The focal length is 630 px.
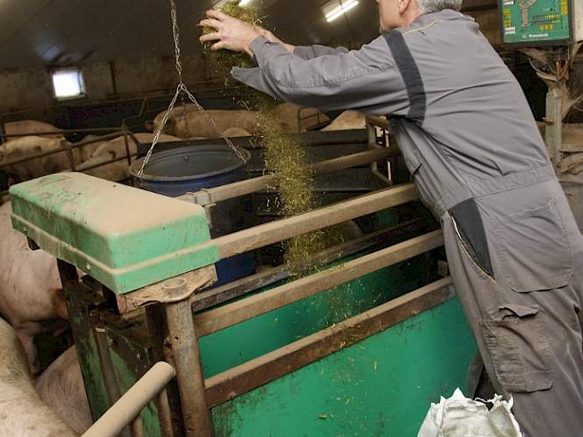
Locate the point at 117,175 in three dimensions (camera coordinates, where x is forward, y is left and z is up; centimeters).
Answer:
(606, 167, 41)

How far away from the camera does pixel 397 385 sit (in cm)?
197

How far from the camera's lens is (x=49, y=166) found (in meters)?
6.99

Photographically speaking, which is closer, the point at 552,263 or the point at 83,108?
the point at 552,263

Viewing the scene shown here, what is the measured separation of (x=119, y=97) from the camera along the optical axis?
415 inches

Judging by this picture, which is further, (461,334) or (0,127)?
(0,127)

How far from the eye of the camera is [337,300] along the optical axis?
2.48 m

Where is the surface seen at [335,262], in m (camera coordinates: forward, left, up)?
(2.52, -0.18, -0.18)

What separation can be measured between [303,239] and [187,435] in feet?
3.14

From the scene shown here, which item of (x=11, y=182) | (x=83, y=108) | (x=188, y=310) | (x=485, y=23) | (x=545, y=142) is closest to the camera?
(x=188, y=310)

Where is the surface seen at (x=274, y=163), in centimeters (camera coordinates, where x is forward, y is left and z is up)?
(214, 6, 19)

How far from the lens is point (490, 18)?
1658 centimetres

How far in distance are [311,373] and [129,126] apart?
728 centimetres

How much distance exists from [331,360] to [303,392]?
118 mm

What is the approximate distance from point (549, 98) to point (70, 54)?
28.1 feet

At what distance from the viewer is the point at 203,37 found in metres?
1.94

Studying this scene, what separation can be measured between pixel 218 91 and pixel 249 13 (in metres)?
5.78

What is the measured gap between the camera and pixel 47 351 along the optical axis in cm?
395

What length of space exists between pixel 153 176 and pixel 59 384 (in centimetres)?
98

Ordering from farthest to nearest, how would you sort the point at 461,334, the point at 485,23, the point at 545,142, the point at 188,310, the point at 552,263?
1. the point at 485,23
2. the point at 545,142
3. the point at 461,334
4. the point at 552,263
5. the point at 188,310

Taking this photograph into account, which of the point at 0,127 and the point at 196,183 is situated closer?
the point at 196,183

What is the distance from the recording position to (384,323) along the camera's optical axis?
73.5 inches

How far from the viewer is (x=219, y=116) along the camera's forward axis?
7688 mm
